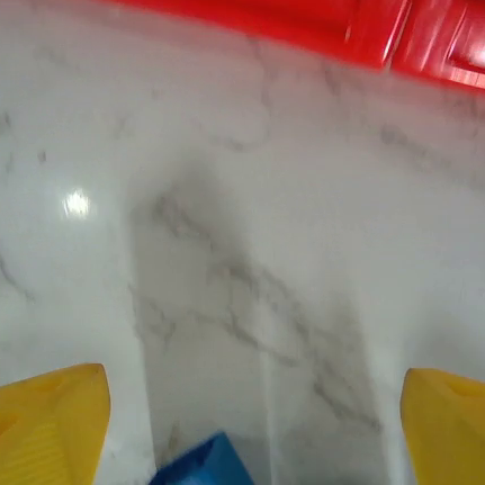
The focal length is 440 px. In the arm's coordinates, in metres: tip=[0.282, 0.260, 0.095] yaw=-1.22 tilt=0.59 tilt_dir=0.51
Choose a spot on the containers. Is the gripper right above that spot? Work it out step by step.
Containers: pixel (377, 12)
Spot straight below the gripper: (279, 342)
Gap right in the picture ~ 0.035 m
Gap up in the picture ~ 0.107 m
Picture right, in the arm's axes = (cos(yaw), sin(yaw)) = (cos(-1.22), sin(-1.22)) = (0.344, -0.939)
Picture up, in the arm's axes = (-sin(yaw), cos(yaw)) = (0.939, 0.344)
Move = gap right * picture right + gap up * picture up = 0.035 * (0.344, -0.939) + 0.107 * (0.939, 0.344) = (0.113, 0.004) m
Goal = tip + move = (0.282, 0.260) + (0.113, 0.004) = (0.395, 0.264) m
Length of the move = sqrt(0.113**2 + 0.004**2) = 0.113 m
Lined up (within 0.02 m)? 0.113 >= 0.02, so no
